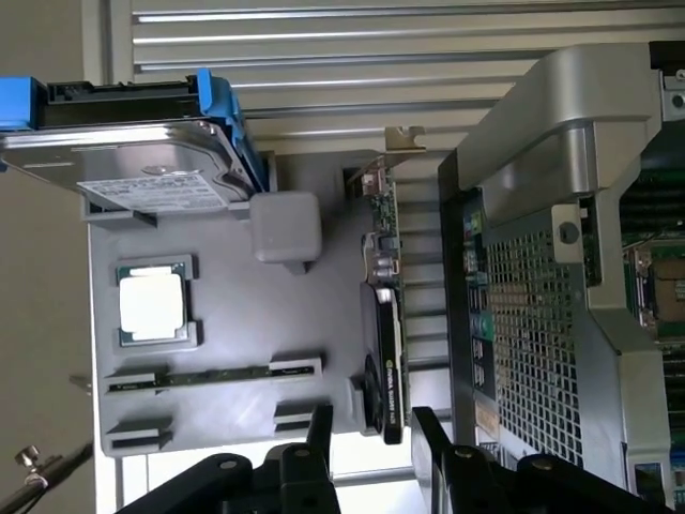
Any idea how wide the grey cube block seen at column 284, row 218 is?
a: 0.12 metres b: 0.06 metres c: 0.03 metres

c

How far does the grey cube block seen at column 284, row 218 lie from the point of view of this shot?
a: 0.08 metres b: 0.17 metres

b

